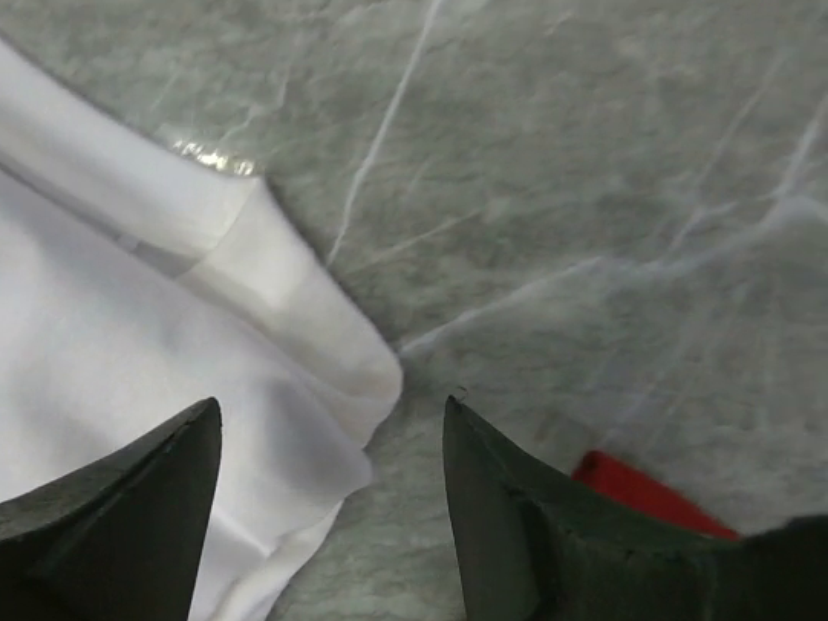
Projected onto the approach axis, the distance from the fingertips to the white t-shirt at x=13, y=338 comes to 33mm.
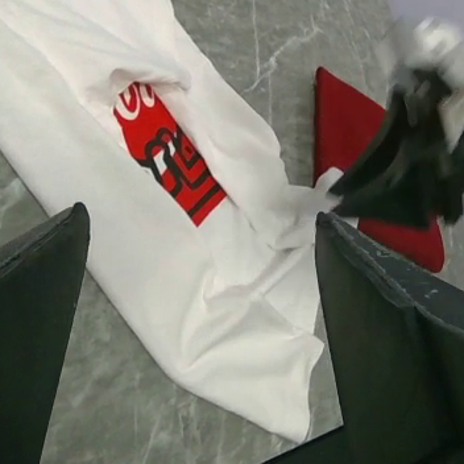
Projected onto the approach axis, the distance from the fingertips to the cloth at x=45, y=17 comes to 320mm.
